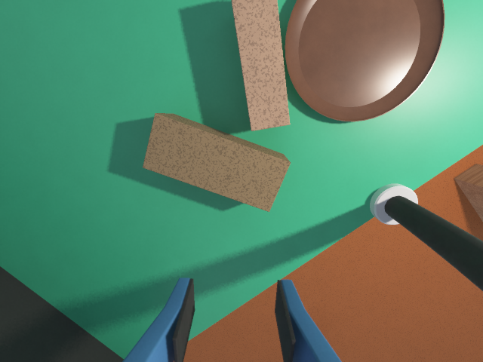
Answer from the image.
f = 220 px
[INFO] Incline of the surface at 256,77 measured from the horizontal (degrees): 0
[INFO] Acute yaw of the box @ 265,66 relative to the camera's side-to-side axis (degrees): 80
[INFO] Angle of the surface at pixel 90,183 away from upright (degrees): 90
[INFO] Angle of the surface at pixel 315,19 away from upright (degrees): 90
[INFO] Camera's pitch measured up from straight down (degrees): 17
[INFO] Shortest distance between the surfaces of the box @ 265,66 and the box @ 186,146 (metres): 0.026
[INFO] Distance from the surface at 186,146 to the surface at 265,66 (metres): 0.182
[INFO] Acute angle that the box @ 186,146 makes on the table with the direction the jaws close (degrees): 18
